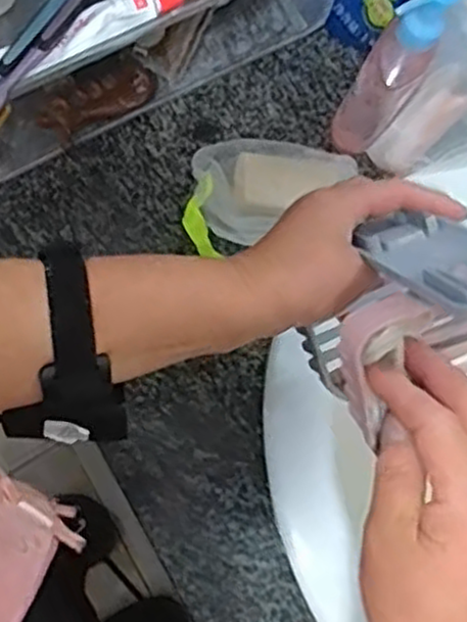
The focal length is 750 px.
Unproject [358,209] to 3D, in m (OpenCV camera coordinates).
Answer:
(0.067, -0.057, 0.422)

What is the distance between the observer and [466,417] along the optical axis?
14.05 inches

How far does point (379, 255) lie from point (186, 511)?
256mm

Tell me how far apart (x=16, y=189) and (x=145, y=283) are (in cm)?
27.6

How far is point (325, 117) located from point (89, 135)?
0.667ft

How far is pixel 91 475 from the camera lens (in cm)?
130.8

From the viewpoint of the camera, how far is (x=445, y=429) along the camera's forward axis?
345 millimetres

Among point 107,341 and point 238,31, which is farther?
point 238,31

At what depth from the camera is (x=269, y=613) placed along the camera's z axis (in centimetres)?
56.3

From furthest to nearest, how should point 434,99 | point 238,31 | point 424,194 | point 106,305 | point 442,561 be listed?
point 238,31 > point 434,99 > point 424,194 > point 106,305 > point 442,561

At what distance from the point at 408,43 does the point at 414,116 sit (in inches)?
3.70

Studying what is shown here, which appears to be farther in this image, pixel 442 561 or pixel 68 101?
pixel 68 101

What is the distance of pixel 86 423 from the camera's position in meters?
0.421

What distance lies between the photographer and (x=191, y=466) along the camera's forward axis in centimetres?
57.7

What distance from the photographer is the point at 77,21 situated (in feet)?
1.583

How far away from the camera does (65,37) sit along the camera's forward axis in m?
0.479

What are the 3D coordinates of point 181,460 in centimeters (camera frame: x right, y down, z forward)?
(-4.1, 10.9, 57.6)

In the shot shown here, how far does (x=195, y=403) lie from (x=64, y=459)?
0.785 meters

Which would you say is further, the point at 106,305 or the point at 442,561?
the point at 106,305

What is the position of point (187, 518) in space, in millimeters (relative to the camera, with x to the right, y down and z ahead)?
(-36, 148, 568)

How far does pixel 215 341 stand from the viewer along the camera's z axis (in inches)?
15.62

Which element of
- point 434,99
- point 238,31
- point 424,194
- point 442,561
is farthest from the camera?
point 238,31

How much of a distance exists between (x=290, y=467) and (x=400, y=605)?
25.9cm
